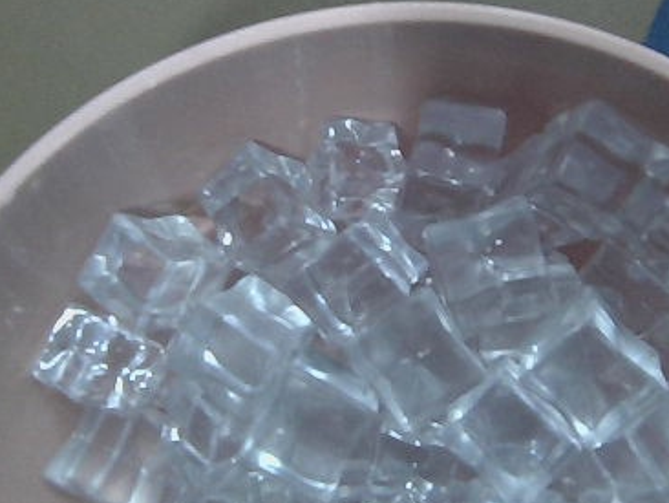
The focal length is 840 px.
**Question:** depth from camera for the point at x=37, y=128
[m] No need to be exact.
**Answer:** 0.25

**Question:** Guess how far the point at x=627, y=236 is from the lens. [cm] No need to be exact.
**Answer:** 18

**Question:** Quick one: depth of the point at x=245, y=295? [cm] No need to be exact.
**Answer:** 20

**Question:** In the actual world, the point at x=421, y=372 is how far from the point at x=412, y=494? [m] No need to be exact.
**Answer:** 0.03

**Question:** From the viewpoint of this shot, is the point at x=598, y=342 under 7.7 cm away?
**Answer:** No.

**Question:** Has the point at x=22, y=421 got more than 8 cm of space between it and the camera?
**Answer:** Yes.

